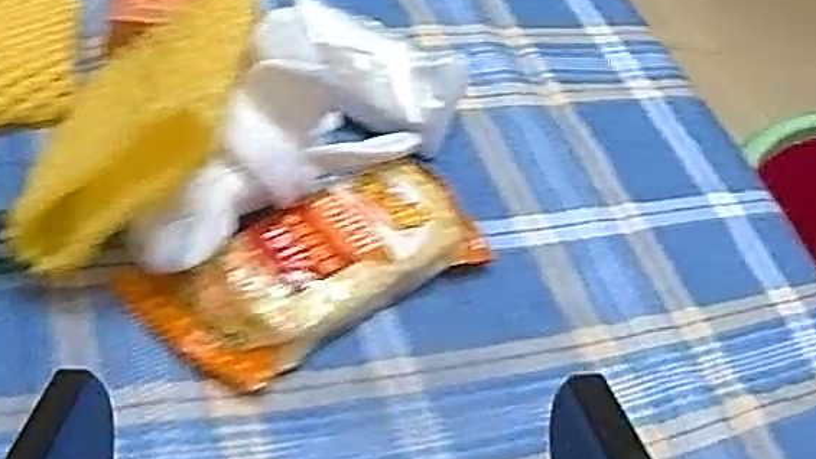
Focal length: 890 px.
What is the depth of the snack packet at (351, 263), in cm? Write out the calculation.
True size ≈ 9.7 cm
Opposite edges: (163, 341), (466, 216)
Apparent size = √((466 - 163)² + (341 - 216)²) = 328 px
Depth = focal length · true size / apparent size = 890 · 9.7 / 328 = 26.3 cm
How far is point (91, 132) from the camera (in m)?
0.228
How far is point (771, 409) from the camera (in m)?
0.256
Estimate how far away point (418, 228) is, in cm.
25.8
